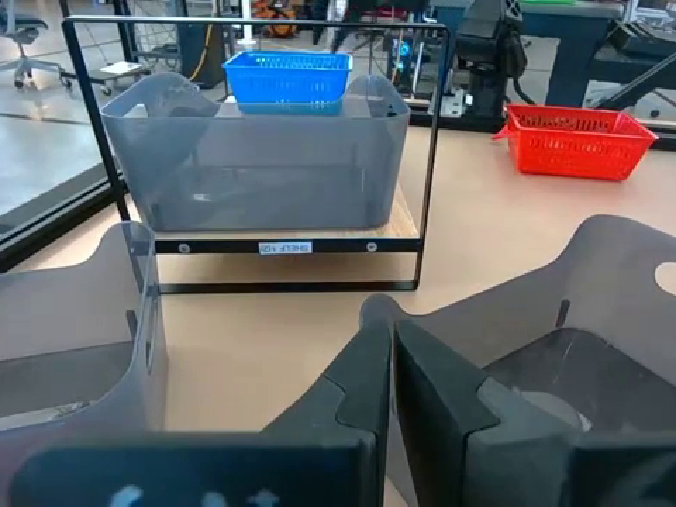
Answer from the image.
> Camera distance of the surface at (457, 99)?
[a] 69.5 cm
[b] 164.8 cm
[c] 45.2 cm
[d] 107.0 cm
a
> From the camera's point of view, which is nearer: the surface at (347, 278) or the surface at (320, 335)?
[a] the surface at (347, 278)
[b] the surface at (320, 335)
b
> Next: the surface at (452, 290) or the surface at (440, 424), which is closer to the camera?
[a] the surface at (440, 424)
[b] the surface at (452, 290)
a
